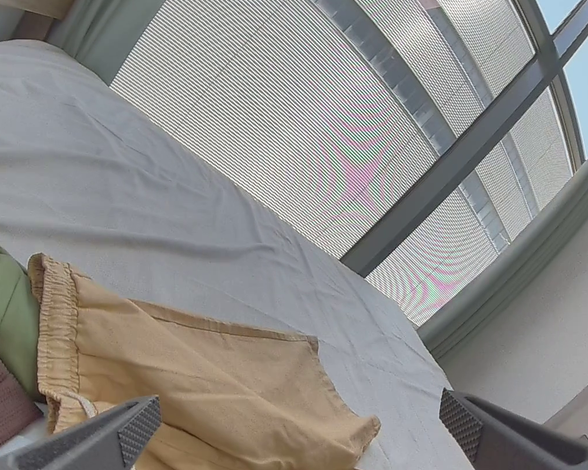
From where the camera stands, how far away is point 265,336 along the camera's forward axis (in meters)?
0.462

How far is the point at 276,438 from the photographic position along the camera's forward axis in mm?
247

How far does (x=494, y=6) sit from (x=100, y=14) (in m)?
1.664

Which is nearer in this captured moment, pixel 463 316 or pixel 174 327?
pixel 174 327

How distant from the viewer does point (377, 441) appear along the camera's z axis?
0.440 meters

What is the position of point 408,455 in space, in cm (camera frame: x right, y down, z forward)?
(22.2, 42.2, 46.9)

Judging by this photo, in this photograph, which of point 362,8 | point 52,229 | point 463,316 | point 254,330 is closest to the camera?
point 52,229

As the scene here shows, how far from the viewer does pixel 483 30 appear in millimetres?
1127

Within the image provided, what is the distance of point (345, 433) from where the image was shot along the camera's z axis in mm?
339

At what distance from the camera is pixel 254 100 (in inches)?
42.15

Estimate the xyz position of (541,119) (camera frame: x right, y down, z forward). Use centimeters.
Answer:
(140.0, -67.1, 134.5)

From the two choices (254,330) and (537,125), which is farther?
(537,125)

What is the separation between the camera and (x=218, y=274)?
0.513m

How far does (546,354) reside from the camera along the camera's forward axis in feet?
4.622

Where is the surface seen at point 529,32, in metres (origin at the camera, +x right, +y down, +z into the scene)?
(1.236, -1.085, 1.148)

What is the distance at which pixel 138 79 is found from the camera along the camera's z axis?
0.919 meters

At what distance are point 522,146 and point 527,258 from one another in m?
0.705

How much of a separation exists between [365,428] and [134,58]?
1.224m

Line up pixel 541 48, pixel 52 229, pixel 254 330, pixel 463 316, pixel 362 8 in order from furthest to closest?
pixel 463 316, pixel 541 48, pixel 362 8, pixel 254 330, pixel 52 229

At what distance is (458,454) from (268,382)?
0.646m

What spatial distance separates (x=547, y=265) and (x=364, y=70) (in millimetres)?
1791

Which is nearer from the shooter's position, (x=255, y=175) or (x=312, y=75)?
(x=312, y=75)

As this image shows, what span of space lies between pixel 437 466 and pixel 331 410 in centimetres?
33.4
